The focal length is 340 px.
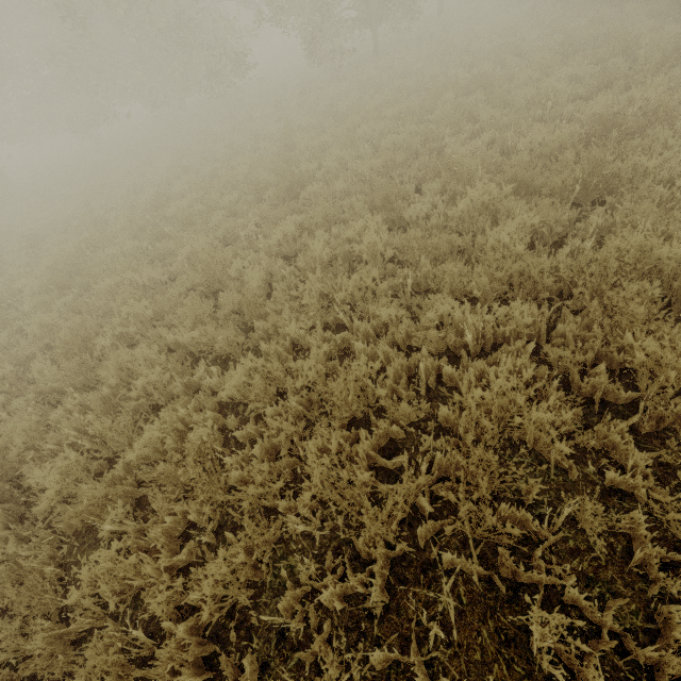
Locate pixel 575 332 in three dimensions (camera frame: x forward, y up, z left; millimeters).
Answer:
(3494, 82, -2408)

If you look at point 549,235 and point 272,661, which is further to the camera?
point 549,235

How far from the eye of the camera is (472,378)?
3162 millimetres

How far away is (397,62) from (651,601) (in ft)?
60.8

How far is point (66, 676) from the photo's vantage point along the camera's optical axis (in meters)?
2.80

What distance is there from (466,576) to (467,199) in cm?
456

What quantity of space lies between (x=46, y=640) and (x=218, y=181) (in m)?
9.79

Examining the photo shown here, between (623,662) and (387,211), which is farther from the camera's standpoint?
(387,211)

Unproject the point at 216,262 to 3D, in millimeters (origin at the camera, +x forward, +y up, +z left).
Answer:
(6496, 1492, 2365)

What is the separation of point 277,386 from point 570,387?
10.3 feet

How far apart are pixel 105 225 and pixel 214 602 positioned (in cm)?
1067

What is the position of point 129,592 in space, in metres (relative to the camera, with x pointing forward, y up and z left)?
(3.00, -2.22, 1.86)

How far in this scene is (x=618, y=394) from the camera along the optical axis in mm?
2992

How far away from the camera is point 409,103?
31.2ft

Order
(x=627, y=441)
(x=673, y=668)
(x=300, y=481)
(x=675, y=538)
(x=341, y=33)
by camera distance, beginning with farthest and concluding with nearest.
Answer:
(x=341, y=33) → (x=300, y=481) → (x=627, y=441) → (x=675, y=538) → (x=673, y=668)

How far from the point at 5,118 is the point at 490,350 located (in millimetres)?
33391

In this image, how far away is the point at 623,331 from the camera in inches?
123

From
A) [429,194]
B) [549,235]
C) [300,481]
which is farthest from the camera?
[429,194]

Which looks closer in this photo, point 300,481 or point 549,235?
point 300,481

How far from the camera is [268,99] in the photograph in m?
16.8

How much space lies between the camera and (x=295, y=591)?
2.77 m

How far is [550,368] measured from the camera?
11.5 ft

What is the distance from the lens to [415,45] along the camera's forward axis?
1681 centimetres
